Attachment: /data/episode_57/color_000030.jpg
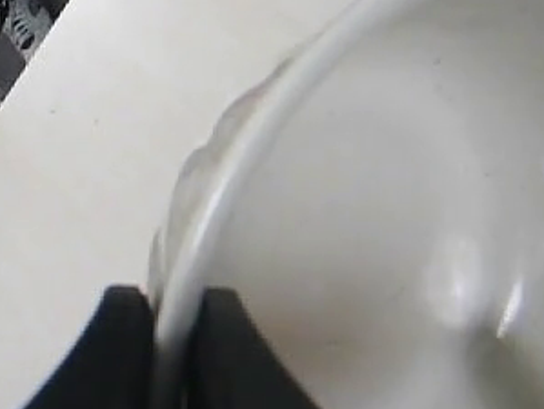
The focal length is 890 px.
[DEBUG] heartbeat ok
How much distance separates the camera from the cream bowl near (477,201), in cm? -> 17.4 cm.
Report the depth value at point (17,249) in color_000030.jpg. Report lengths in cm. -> 53.7 cm.
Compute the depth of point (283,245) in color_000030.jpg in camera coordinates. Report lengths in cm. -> 16.0 cm.
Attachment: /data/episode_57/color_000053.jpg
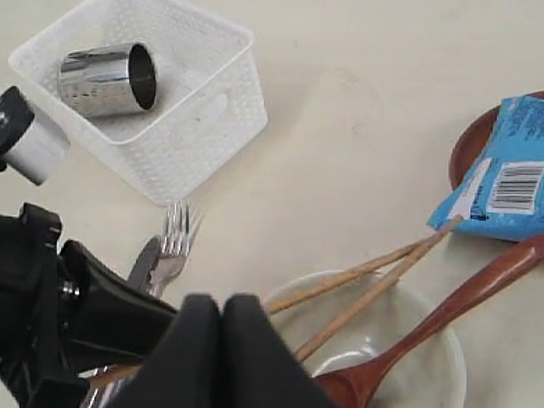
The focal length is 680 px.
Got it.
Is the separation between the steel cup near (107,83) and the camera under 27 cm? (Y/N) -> N.
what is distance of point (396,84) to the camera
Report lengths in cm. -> 58.7 cm.
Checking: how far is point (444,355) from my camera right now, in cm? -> 38.3 cm.
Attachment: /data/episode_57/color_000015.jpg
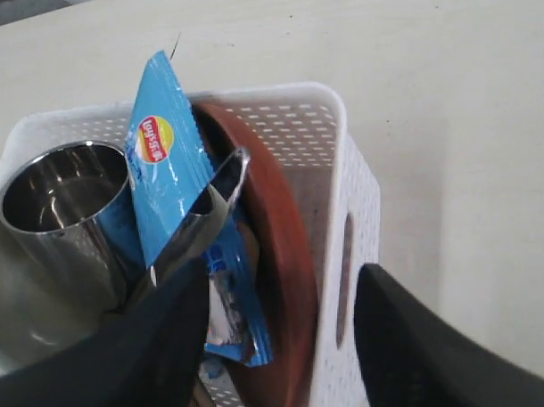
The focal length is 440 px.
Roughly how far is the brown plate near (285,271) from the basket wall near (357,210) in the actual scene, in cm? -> 5.9 cm.
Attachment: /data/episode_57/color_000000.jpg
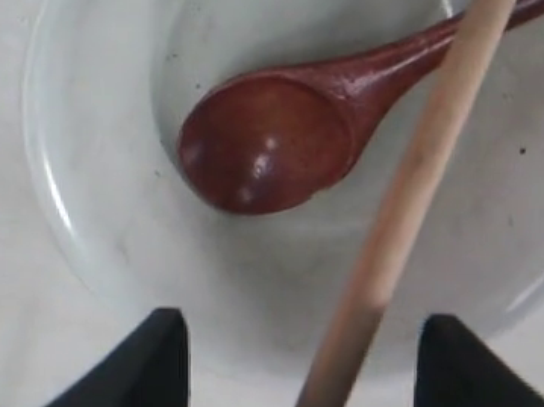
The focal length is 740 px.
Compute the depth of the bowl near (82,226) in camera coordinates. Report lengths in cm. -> 16.7 cm.
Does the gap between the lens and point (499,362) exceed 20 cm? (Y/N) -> N.
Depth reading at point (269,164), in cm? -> 17.9 cm.
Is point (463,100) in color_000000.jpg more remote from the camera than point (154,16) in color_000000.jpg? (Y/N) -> N.
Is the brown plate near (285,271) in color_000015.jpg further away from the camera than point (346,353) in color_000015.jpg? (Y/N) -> N.
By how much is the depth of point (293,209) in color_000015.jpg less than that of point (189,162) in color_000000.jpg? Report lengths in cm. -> 3.1 cm.
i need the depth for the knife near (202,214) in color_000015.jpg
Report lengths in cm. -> 16.0 cm.
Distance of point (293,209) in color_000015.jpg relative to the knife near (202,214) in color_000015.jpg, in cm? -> 3.4 cm.
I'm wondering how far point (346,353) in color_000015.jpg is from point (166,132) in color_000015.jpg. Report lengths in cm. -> 11.7 cm.
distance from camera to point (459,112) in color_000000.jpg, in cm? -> 11.7 cm.
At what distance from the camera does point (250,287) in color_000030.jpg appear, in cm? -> 15.9 cm.
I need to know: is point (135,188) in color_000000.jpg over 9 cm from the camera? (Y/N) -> Y.
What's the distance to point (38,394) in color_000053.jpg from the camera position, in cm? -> 27.6 cm.
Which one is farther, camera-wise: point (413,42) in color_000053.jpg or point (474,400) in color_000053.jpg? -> Point (413,42) in color_000053.jpg.
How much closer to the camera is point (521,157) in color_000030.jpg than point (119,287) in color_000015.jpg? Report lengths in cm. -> 7.6 cm.
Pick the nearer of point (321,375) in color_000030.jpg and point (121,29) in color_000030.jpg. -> Point (321,375) in color_000030.jpg.
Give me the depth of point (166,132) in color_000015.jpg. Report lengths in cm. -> 18.3 cm.
